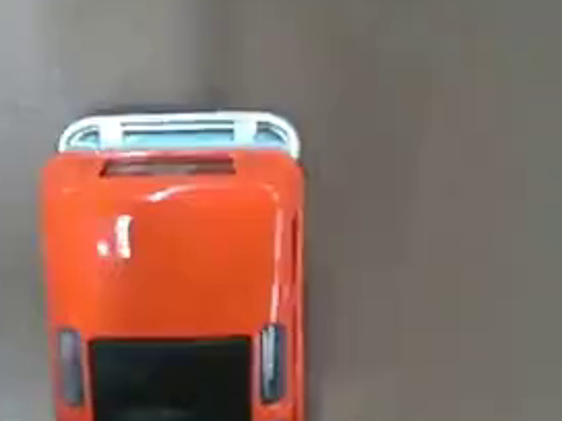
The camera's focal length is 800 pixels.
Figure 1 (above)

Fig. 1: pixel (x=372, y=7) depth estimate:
7 in
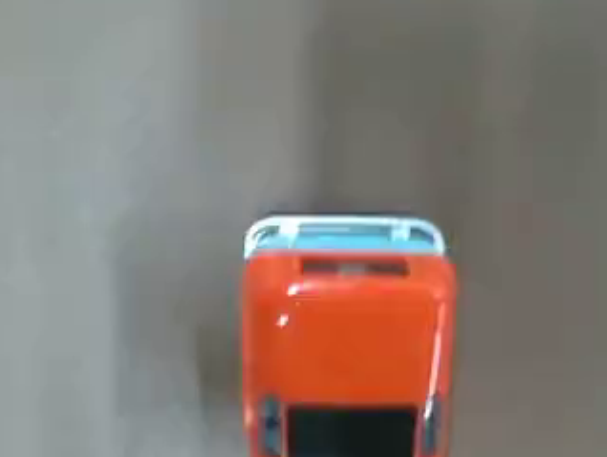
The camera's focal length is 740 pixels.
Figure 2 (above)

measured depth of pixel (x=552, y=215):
8 in
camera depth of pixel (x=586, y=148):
8 in
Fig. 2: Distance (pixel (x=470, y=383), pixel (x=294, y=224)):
3 in
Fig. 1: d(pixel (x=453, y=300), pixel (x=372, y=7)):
3 in
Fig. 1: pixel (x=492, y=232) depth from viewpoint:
8 in
